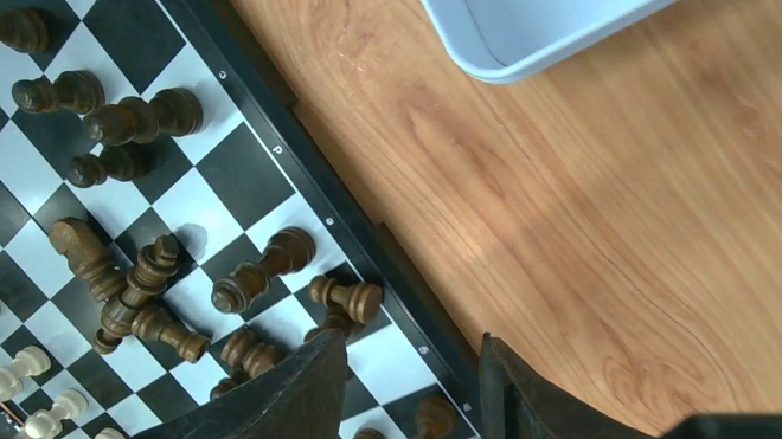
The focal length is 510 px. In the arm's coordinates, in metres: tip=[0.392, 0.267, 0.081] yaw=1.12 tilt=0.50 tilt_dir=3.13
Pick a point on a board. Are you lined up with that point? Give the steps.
Board: pixel (242, 182)
Spot straight below the gripper: (453, 262)
Error right in the image ≈ -0.081 m
Error up in the image ≈ 0.033 m
Image right, in the arm's axes = (cos(yaw), sin(yaw)) = (cos(1.12), sin(1.12)) = (0.436, 0.900)
Image up, in the arm's axes = (-sin(yaw), cos(yaw)) = (-0.900, 0.436)
Move = error right * image right + error up * image up = -0.081 * (0.436, 0.900) + 0.033 * (-0.900, 0.436) = (-0.065, -0.059) m
Goal = tip + move = (0.392, 0.267) + (-0.065, -0.059) = (0.327, 0.208) m
Distance to move = sqrt((-0.065)^2 + (-0.059)^2) = 0.088 m
Lined up (within 0.02 m)? 0.088 >= 0.02, so no
